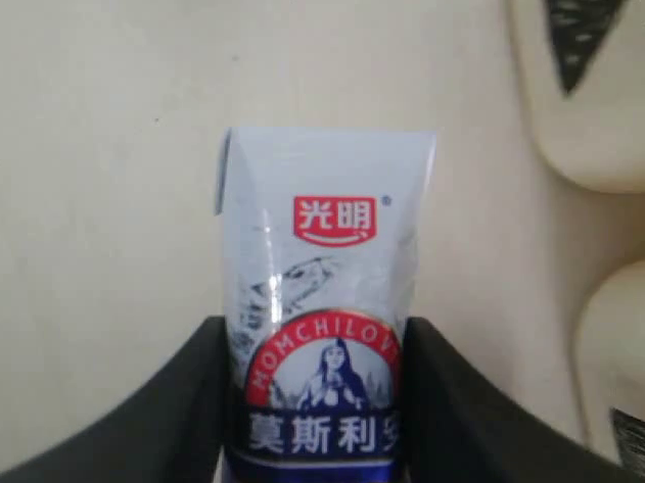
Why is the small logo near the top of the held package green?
The small logo near the top of the package is red, not green.
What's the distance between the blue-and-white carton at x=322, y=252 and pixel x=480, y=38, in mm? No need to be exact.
Approx. 200 mm.
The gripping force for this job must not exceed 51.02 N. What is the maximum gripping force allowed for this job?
51.02 N
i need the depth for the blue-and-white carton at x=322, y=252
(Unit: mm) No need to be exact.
Approx. 96 mm.
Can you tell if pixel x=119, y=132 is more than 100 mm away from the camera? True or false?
True.
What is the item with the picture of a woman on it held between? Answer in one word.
Fingers
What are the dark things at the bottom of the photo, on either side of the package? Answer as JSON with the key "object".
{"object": "gripper fingers"}
